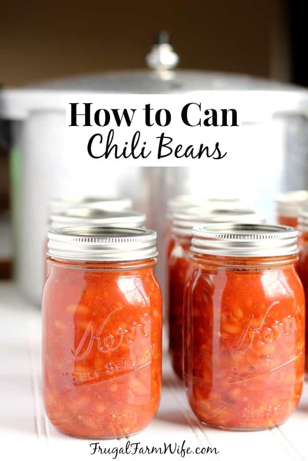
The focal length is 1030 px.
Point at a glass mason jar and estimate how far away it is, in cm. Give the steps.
Position in the image: (101, 332)
Opposite edges: (100, 437), (103, 229)
Apparent size = √((103 - 100)² + (437 - 229)²) = 208 px
Physical size ≈ 14.0 cm
Depth = focal length × physical size / apparent size = 1030 × 14.0 / 208 = 69.3 cm
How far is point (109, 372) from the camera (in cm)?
68.5
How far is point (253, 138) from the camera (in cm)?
104.8
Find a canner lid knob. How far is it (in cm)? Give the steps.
Position in the image: (162, 53)
Opposite edges: (162, 30), (162, 70)
Apparent size = 70 - 30 = 40 px
Physical size ≈ 4.3 cm
Depth = focal length × physical size / apparent size = 1030 × 4.3 / 40 = 110.7 cm
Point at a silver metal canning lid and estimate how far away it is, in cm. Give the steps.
Position in the image: (101, 243)
Opposite edges: (48, 243), (155, 243)
Apparent size = 155 - 48 = 107 px
Physical size ≈ 7.2 cm
Depth = focal length × physical size / apparent size = 1030 × 7.2 / 107 = 69.3 cm
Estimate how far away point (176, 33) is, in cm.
154.5
